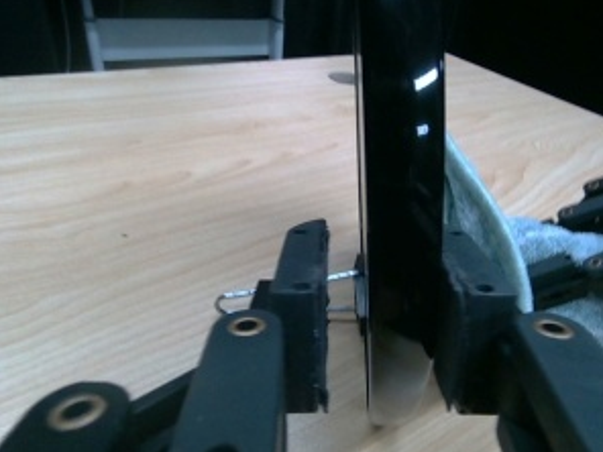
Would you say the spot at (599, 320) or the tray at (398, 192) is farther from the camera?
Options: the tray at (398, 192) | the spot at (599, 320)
the spot at (599, 320)
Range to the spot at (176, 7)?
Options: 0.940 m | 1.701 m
1.701 m
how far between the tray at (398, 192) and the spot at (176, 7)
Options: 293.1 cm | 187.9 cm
187.9 cm
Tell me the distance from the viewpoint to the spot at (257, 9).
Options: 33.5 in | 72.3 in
72.3 in
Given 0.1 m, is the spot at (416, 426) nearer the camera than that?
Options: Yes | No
No
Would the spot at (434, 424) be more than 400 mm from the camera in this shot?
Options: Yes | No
No
